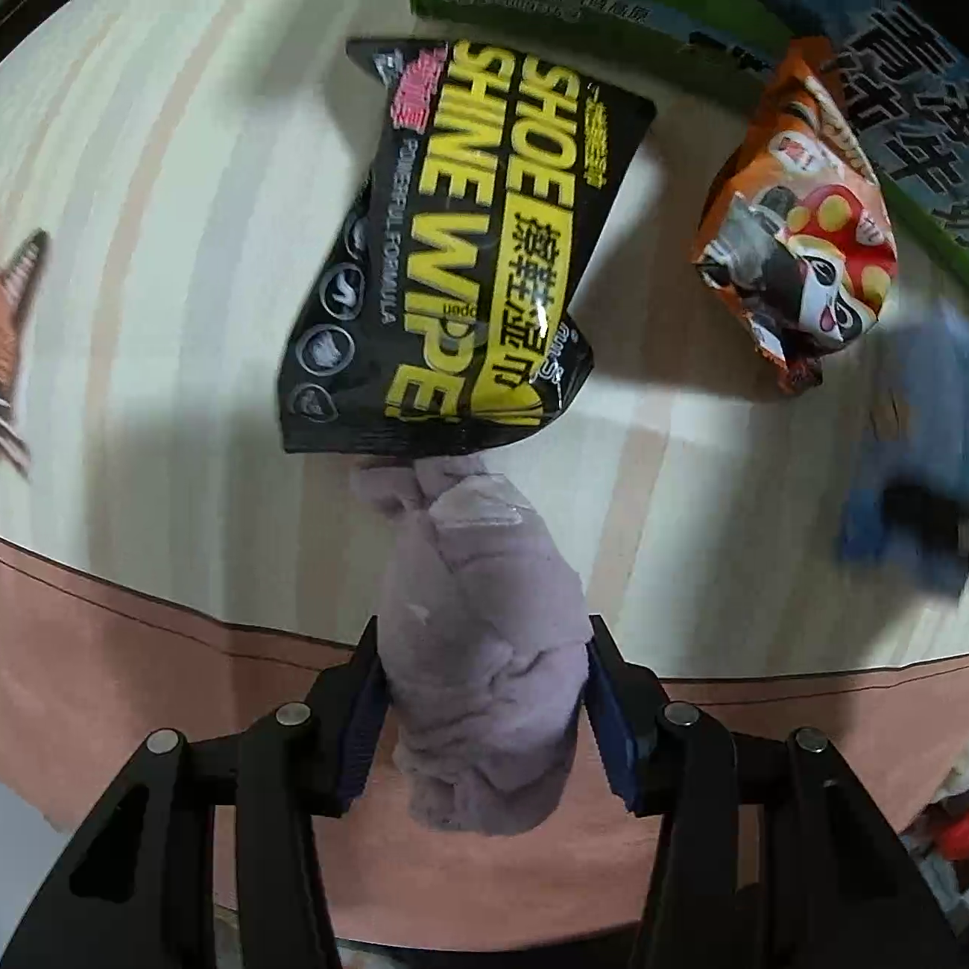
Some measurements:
Operator: If I add a logo on one half, which half makes it overlap the part of the orange panda snack bag near 801,247, left or right? Format: JSON
Robot: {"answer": "right"}
Operator: If the picture stays fixed, which way must the frame move to put the orange panda snack bag near 801,247 in the centre, right or left? Format: JSON
Robot: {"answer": "right"}
